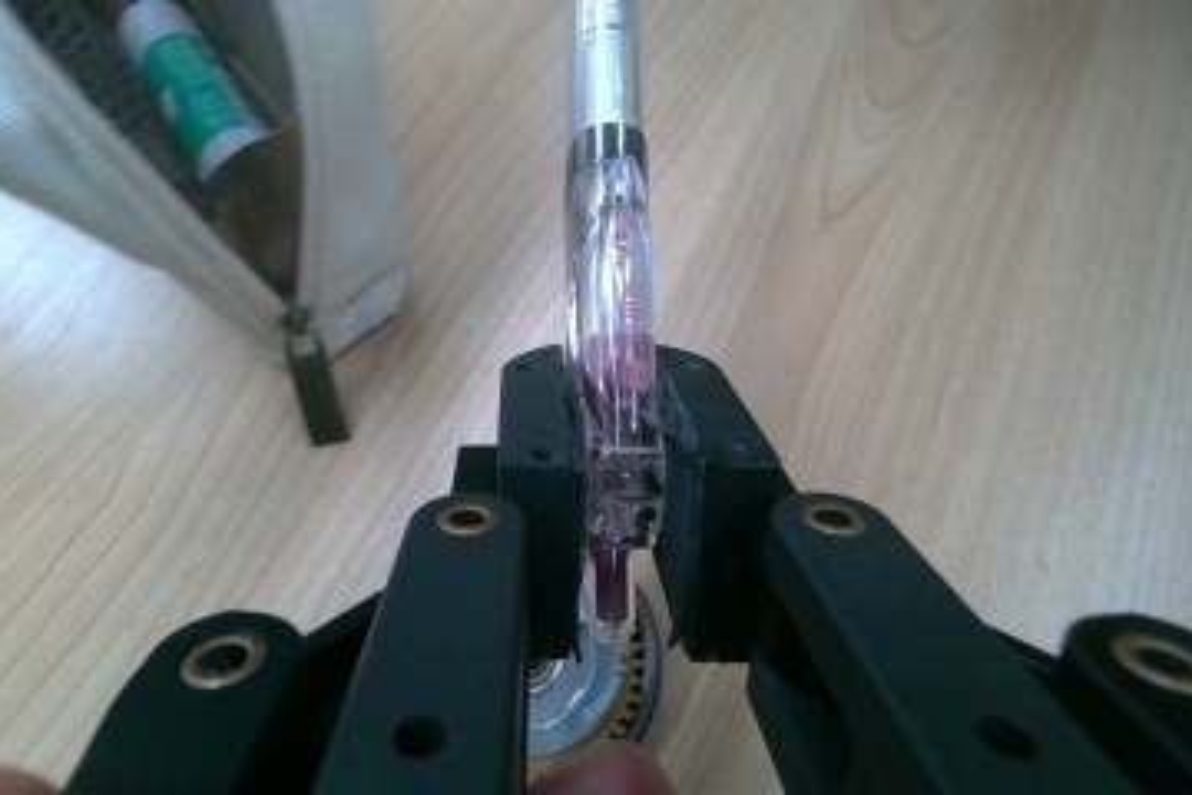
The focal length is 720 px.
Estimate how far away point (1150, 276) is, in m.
0.168
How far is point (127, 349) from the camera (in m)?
0.195
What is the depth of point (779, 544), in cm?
7.2
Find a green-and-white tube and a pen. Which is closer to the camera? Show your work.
Green-and-white tube: at (187, 87), depth ≈ 21.1 cm
Pen: at (610, 316), depth ≈ 9.0 cm
Comparison: 9.0 < 21.1
Closer: pen
